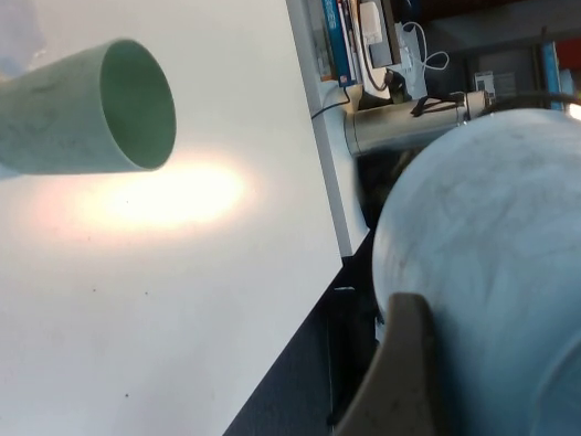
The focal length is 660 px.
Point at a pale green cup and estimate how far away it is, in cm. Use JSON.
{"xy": [88, 110], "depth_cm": 35.4}
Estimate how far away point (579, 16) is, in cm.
241.7
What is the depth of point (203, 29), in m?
0.693
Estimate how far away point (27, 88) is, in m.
0.375
